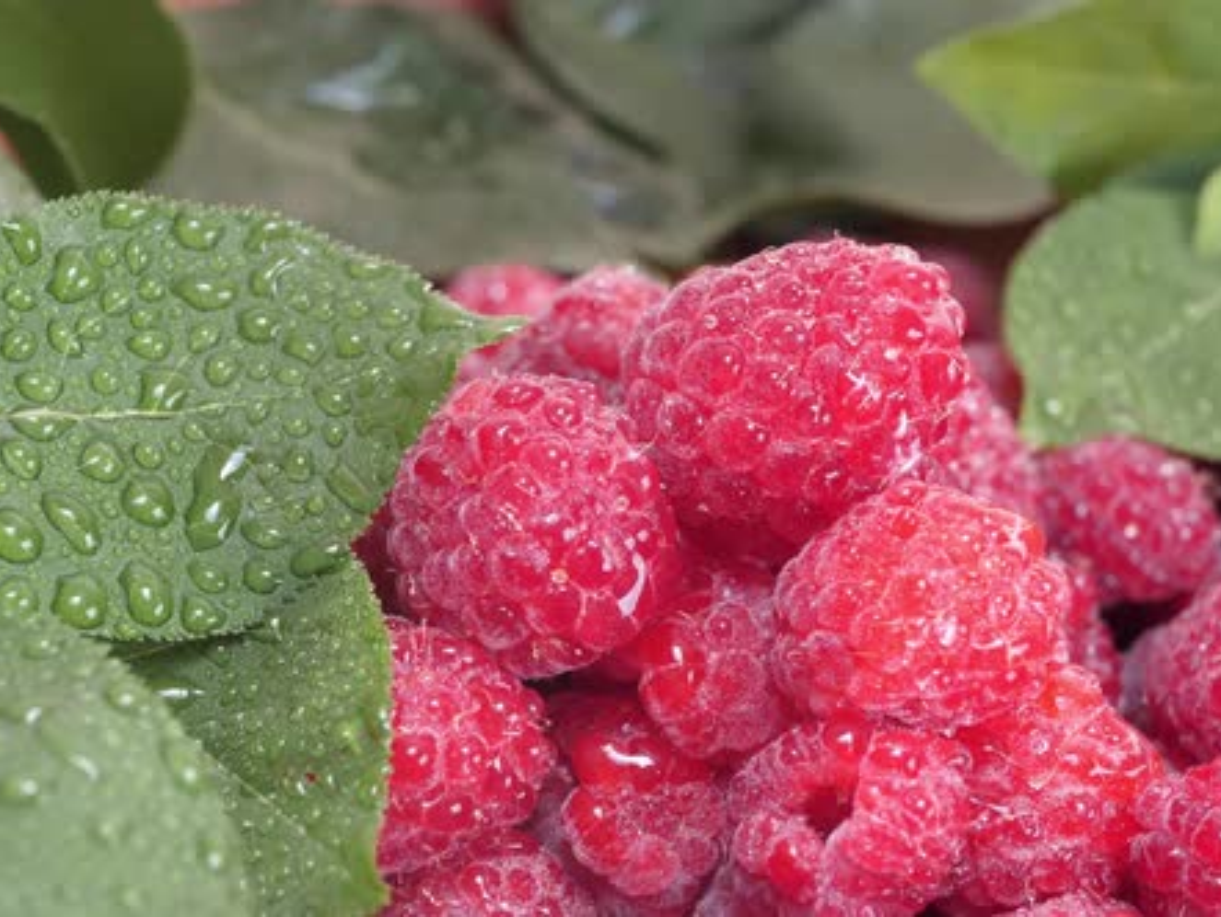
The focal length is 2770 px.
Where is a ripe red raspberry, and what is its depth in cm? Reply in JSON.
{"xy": [794, 385], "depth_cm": 16.7}
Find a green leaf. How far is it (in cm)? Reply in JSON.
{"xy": [128, 410], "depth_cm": 16.6}
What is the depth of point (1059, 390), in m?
0.223
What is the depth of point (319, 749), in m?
0.160
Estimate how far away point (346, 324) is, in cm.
16.8
